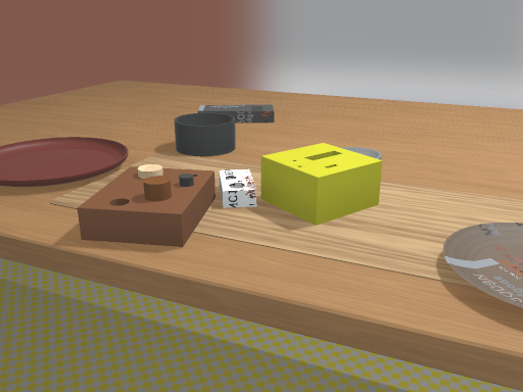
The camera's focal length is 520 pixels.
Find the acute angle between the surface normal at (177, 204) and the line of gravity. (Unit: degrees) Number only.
0
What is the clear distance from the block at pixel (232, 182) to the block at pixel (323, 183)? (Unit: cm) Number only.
0.8
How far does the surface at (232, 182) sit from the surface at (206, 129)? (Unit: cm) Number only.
17.7
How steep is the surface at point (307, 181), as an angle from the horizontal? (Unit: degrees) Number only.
90
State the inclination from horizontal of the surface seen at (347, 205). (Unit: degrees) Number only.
90
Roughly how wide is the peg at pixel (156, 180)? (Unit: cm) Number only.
2.6
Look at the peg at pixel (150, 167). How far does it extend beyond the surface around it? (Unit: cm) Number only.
0.8
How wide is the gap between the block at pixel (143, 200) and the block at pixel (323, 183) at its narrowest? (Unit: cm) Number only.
5.2
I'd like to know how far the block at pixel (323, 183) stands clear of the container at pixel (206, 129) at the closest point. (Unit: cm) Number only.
17.8
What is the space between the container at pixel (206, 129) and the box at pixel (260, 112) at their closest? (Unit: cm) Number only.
12.9
